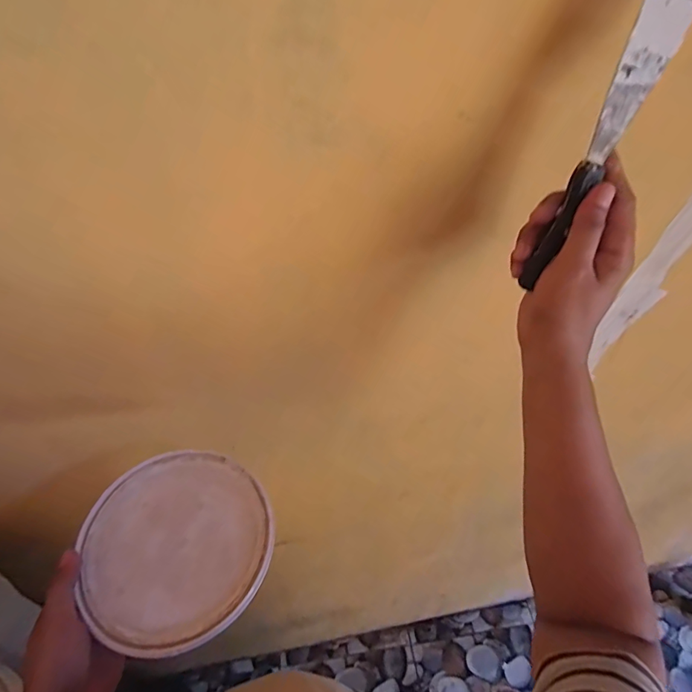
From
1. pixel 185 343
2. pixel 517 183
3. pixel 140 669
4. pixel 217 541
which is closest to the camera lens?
pixel 517 183

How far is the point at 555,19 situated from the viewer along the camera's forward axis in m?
0.305

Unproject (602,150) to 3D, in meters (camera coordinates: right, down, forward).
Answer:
(0.184, -0.140, 0.317)

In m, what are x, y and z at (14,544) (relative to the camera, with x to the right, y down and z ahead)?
(-0.497, 0.298, 0.663)

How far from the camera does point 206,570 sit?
0.415 metres

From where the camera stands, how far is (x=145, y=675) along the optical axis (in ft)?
3.765

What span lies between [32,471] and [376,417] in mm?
497

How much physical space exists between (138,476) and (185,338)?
158 millimetres

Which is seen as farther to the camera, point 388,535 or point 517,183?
point 388,535

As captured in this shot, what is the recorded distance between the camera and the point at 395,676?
1.335 metres

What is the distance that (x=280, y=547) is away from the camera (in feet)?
2.751

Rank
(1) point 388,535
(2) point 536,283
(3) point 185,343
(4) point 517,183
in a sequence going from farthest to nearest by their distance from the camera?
(1) point 388,535 > (3) point 185,343 > (4) point 517,183 > (2) point 536,283

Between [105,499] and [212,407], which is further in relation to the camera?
[212,407]

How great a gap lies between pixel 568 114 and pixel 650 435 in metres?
0.718

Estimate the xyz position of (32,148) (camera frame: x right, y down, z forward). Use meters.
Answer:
(-0.256, -0.161, 0.361)

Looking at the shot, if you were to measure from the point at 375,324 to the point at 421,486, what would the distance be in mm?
384

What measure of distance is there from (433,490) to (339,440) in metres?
0.251

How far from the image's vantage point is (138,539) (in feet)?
1.409

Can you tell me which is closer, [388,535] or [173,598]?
[173,598]

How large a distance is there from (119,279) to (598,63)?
0.457 m

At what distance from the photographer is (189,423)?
22.26 inches

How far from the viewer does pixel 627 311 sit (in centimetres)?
54.0

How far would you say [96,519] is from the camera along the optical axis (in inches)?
17.21
